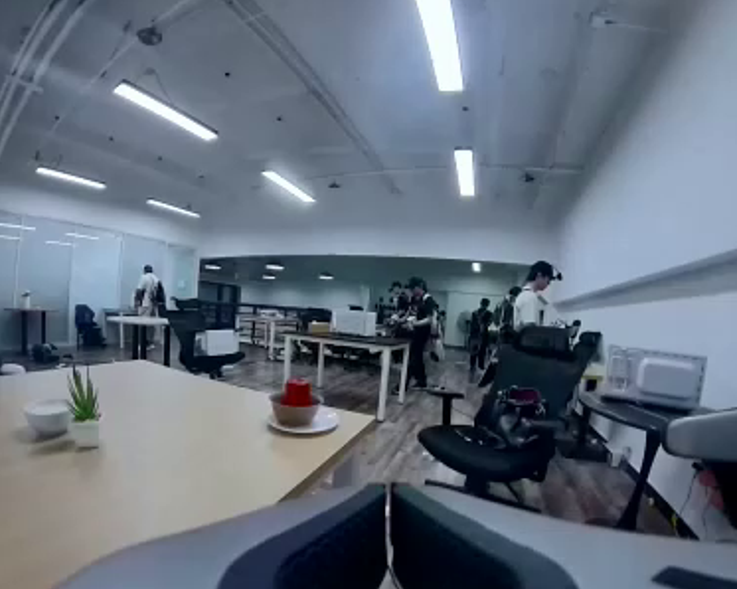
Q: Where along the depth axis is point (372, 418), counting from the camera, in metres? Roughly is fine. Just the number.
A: 0.7
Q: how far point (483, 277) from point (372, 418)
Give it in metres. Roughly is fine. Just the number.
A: 5.0
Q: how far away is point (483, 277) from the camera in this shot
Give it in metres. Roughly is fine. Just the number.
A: 5.2
